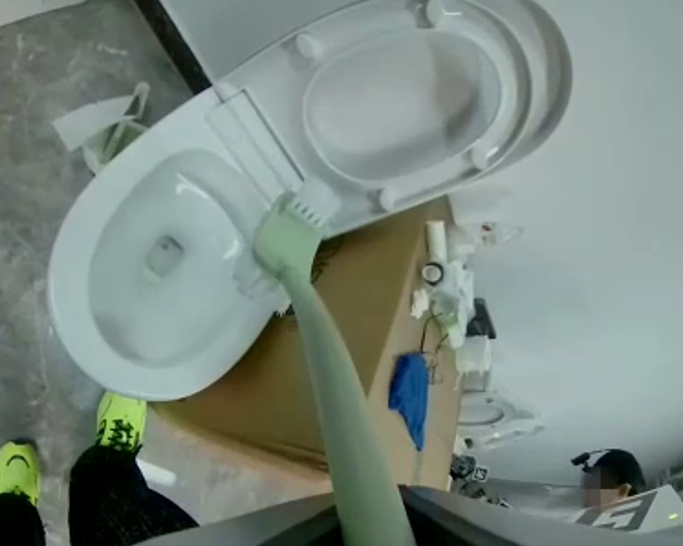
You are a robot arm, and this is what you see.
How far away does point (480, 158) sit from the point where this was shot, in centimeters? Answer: About 49.3 centimeters.
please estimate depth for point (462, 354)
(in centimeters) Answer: Roughly 83.6 centimeters.
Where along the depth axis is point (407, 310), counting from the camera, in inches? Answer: Approximately 20.5 inches.
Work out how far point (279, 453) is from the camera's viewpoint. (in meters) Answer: Roughly 0.372 meters from the viewpoint.
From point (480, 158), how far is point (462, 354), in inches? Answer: Best guess: 24.4 inches.
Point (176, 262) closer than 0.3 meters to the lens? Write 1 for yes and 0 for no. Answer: 0
